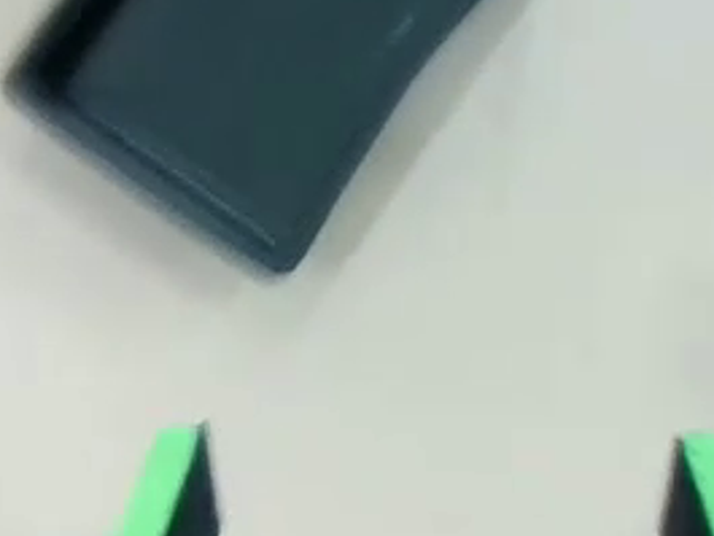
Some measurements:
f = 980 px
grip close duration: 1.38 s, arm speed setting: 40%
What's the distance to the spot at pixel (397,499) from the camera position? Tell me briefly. The range from the camera to the spot at pixel (397,499) is 0.375 metres.
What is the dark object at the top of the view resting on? A pale, plain surface
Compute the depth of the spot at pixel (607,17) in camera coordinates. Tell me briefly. From where the picture was taken, the spot at pixel (607,17) is about 0.370 metres away.
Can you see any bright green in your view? Yes, at the bottom edges
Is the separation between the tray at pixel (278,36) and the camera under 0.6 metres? yes
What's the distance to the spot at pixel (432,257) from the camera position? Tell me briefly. The distance from the camera to the spot at pixel (432,257) is 0.375 metres.
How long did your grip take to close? My grip took 1.38 s to close.
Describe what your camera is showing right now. A dark, shallow tray-like container sits partly in view on a plain whitish surface, with green-and-black gripper tips at the bottom corners.
